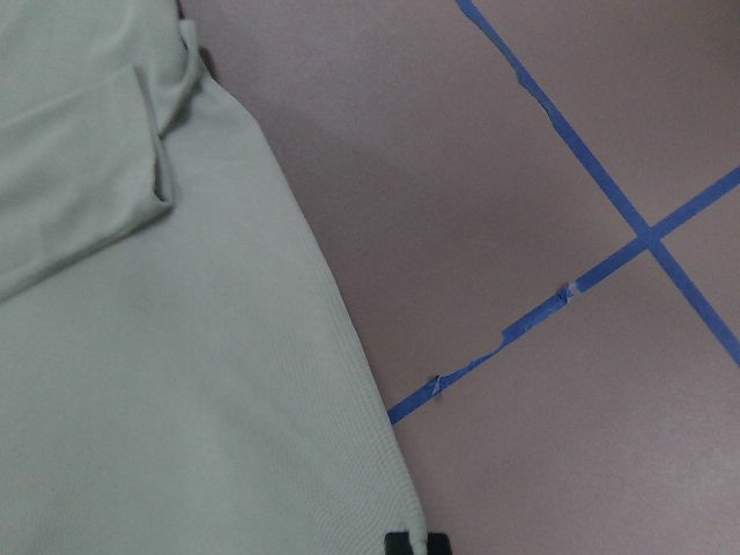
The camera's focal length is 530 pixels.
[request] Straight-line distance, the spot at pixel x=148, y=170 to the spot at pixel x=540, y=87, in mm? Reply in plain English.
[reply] Looks like 296 millimetres.
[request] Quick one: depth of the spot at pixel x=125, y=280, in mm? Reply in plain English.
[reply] About 398 millimetres from the camera.
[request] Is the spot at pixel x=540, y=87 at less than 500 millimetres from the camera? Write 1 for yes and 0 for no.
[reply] 1
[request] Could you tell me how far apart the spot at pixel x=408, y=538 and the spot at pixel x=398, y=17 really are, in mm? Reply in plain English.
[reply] Straight line: 362 millimetres.
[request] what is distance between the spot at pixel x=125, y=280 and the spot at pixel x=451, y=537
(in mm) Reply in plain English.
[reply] They're about 296 millimetres apart.
